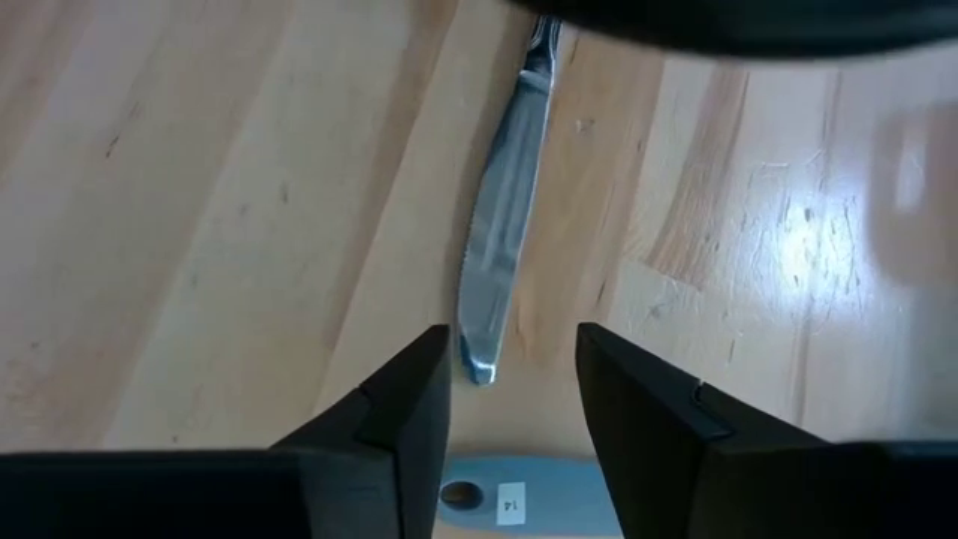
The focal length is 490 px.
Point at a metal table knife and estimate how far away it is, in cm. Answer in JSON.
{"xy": [506, 189], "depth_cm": 16.6}
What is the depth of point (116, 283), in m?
0.125
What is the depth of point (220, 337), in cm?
13.2
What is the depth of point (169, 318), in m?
0.128
